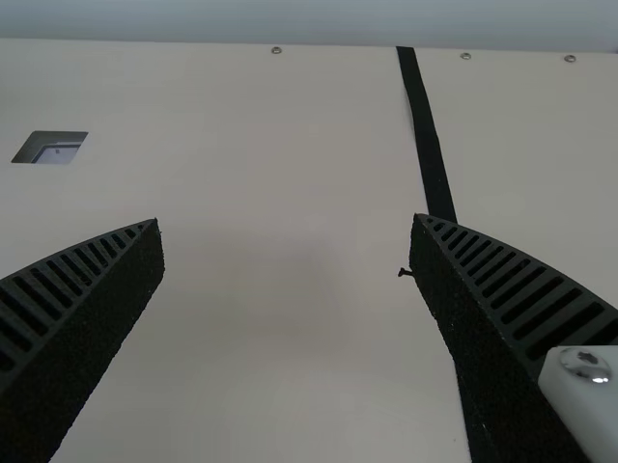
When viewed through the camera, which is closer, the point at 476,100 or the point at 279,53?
the point at 476,100

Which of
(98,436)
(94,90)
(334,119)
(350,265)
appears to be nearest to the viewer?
(98,436)

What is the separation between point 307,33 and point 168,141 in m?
0.286

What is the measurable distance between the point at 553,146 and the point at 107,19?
61.4cm

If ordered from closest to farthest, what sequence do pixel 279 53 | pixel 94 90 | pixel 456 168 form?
1. pixel 456 168
2. pixel 94 90
3. pixel 279 53

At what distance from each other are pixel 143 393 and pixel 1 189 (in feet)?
0.856

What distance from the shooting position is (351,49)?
508 millimetres

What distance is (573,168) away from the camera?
376 mm

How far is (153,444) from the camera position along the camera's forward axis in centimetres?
23.1

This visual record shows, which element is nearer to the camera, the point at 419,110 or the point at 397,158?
the point at 397,158

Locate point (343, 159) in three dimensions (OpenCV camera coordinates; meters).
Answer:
(0.033, -0.071, 0.380)

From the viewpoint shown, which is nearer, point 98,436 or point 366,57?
point 98,436

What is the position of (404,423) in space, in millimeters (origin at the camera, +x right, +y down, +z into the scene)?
(60, 122, 238)

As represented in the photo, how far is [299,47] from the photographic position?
1.684 ft

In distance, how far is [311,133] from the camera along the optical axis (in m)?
0.404

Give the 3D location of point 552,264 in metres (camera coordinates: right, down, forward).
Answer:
(0.200, 0.028, 0.310)

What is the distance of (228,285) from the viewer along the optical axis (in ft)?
0.969

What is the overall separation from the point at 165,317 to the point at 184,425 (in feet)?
0.255

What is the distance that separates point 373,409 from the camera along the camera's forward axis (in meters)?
0.243

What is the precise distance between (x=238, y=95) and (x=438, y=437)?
393 millimetres

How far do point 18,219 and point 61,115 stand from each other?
0.151 metres

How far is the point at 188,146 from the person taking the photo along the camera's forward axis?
1.289 ft

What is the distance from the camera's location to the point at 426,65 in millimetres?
484
